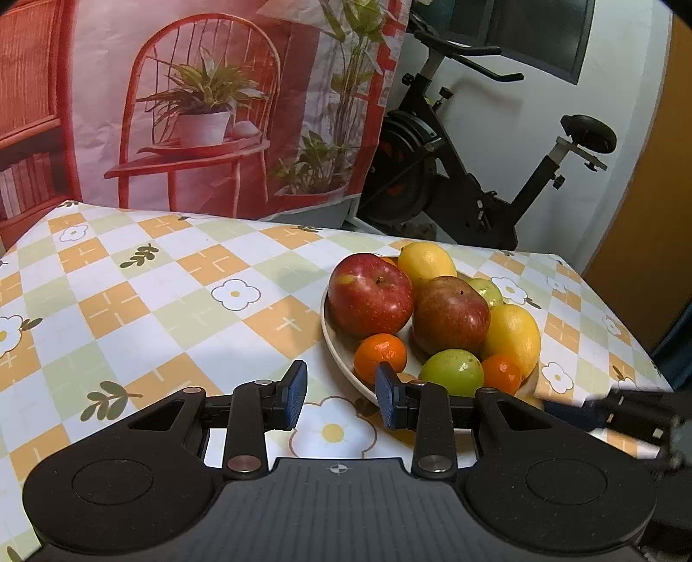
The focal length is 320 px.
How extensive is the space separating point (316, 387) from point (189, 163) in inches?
26.89

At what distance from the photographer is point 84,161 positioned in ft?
1.517

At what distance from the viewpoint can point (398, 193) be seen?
1287 mm

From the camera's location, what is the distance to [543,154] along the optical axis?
105.0 cm

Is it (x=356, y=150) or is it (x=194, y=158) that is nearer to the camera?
(x=194, y=158)

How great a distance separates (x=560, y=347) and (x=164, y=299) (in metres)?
0.408

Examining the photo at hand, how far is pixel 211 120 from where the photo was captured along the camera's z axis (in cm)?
65.2

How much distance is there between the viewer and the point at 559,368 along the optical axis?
0.898 feet

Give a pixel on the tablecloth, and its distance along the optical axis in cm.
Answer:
(173, 303), 25.1 cm

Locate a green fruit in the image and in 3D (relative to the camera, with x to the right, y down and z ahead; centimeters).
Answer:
(452, 372), at (7.2, 5.1, 19.3)

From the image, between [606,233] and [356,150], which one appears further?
[356,150]

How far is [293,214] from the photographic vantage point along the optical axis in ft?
3.530

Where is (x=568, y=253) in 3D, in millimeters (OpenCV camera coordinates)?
(999, -169, 1145)

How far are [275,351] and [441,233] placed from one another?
4.115 feet

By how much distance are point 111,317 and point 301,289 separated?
17.5 cm

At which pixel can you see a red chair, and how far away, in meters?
(203, 108), 0.616 meters

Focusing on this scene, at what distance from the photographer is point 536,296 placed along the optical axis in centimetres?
37.8

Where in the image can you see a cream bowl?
(325, 320)

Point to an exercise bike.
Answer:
(467,173)

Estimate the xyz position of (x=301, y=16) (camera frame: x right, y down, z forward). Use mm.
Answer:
(-99, -723, 612)

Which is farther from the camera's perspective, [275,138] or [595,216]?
[595,216]

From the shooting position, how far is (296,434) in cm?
18.7
